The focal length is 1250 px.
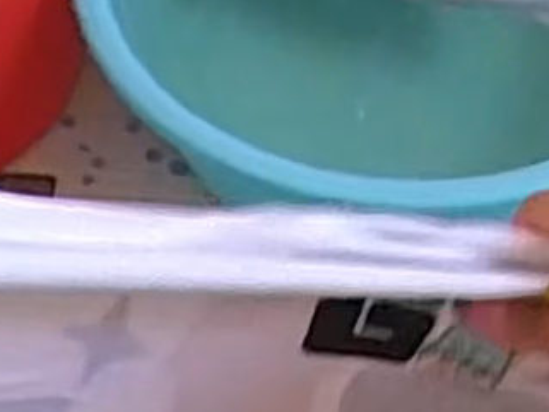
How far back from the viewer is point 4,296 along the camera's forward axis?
357 mm

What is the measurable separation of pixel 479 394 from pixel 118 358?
0.12m

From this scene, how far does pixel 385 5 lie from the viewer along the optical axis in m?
1.14

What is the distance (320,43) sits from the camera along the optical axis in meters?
1.26

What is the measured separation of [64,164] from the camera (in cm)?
103.6

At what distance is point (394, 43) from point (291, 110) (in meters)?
0.22

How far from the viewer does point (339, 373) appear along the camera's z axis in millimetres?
397

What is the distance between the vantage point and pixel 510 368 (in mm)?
391

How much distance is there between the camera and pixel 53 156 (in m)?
1.03

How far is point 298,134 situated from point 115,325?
3.391ft

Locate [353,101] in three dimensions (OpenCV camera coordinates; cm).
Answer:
(8.3, -11.0, 132.5)

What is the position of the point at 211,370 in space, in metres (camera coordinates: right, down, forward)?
(-0.020, 0.052, 0.389)

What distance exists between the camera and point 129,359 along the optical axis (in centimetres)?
37.8

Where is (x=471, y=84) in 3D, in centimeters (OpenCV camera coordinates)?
(17.7, -10.9, 113.4)

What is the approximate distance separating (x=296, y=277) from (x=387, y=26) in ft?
2.69

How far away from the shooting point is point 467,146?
3.983 feet
